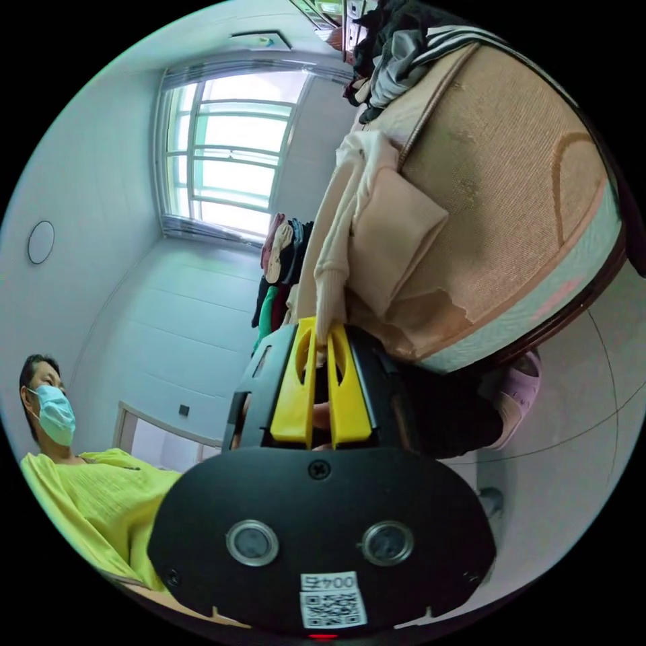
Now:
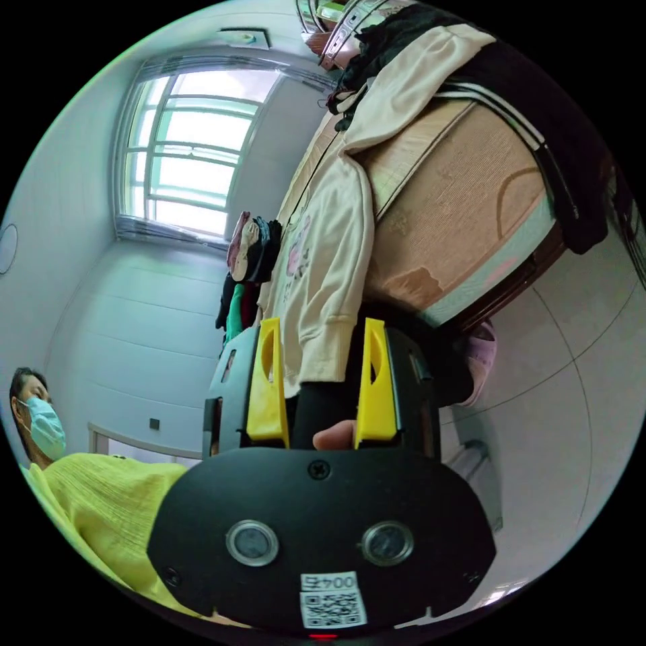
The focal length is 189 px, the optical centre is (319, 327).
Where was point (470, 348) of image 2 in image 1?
[508, 384]
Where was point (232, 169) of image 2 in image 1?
[273, 170]
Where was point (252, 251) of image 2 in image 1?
[285, 254]
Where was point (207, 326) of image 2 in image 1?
[246, 323]
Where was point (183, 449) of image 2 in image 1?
[207, 437]
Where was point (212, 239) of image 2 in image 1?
[256, 239]
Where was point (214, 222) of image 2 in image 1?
[259, 222]
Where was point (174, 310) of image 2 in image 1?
[216, 306]
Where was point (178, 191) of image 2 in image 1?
[222, 192]
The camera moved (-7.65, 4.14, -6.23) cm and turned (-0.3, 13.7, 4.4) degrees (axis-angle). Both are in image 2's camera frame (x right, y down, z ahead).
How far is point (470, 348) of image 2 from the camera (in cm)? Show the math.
In image 1: (508, 384)
Lens distortion: too large to triangulate
Estimated depth ≈ 50.8 cm
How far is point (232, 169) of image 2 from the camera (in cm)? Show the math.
In image 1: (273, 170)
Lens distortion: too large to triangulate
Estimated depth ≈ 173.4 cm
